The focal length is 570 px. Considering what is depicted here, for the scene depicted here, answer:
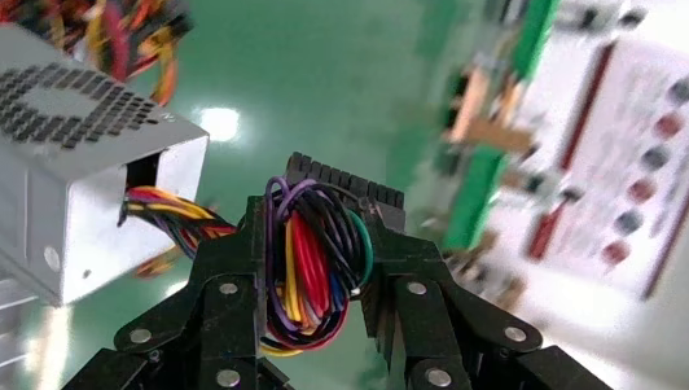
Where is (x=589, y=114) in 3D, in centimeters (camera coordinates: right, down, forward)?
(174.0, -57.2, 430.6)

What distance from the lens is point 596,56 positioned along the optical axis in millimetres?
4261

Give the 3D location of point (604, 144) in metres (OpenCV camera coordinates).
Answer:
(1.837, -0.356, 4.298)

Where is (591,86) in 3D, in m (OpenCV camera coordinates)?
(1.745, -0.775, 4.302)

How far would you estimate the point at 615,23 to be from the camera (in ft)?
13.288

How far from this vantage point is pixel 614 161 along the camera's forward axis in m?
4.295

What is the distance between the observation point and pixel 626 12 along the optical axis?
4.028 metres

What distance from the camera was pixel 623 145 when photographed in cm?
428.2

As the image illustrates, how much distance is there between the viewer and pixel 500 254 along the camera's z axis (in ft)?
14.635

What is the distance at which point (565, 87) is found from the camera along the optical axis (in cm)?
431.5

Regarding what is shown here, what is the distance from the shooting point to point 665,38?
4.233m

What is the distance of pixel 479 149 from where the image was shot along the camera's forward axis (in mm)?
3784

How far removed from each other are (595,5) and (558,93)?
619 millimetres
